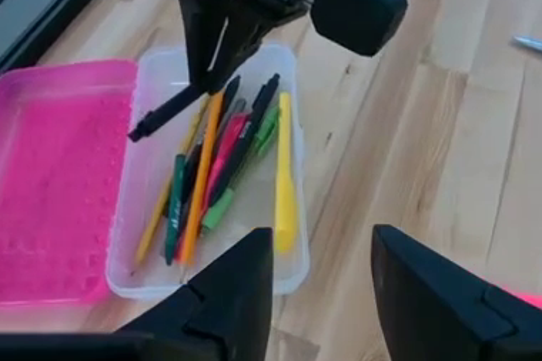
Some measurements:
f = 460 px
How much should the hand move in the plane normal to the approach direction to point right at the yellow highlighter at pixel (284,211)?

The in-plane displacement from the gripper axis to the yellow highlighter at pixel (284,211) amounts to 0.4 in to the left and 3.5 in down.

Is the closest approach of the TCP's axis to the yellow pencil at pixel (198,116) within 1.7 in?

no

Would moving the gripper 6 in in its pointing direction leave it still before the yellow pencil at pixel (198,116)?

yes

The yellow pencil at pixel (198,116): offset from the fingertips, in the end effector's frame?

Using the gripper's own axes, the move from the fingertips to the yellow pencil at pixel (198,116) is 3.2 in to the left, 1.4 in down and 11.3 in forward.

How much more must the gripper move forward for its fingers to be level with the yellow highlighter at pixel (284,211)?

Approx. 8.2 in.

